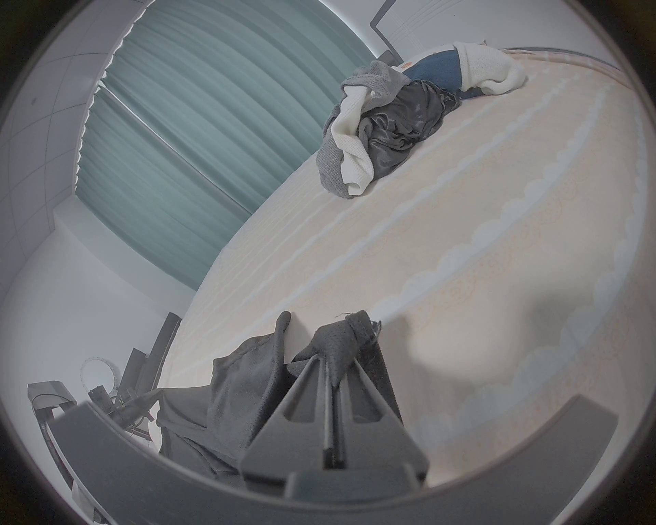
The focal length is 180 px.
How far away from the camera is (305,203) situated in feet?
1.303

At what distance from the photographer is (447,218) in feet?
0.393

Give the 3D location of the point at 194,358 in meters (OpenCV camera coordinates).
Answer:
(-0.349, 0.249, 0.360)

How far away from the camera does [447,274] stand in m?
0.098

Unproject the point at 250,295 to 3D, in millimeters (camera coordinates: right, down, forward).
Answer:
(-139, 58, 303)

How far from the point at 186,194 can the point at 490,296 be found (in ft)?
6.846

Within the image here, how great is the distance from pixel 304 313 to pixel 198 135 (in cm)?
180.7

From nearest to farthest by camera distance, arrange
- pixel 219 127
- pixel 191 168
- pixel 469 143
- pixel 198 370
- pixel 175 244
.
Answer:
1. pixel 469 143
2. pixel 198 370
3. pixel 219 127
4. pixel 191 168
5. pixel 175 244

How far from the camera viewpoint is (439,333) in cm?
8.3

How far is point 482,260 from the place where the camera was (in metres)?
0.086

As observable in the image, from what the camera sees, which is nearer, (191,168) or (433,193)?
(433,193)

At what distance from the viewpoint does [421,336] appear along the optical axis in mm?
90

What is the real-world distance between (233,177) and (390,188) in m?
1.630

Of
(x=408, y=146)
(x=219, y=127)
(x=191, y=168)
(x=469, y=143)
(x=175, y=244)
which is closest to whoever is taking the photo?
(x=469, y=143)

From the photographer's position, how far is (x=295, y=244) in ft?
0.948

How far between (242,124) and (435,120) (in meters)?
1.521

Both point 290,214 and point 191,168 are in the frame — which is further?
point 191,168

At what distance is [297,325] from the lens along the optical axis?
0.168 m

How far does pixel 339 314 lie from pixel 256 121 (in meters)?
1.620

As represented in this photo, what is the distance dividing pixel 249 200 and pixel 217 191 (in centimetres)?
32.1

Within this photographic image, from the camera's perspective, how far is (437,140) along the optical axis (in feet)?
0.617

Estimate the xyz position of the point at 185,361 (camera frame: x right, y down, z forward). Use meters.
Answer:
(-0.444, 0.308, 0.416)

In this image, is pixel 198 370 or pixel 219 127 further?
pixel 219 127
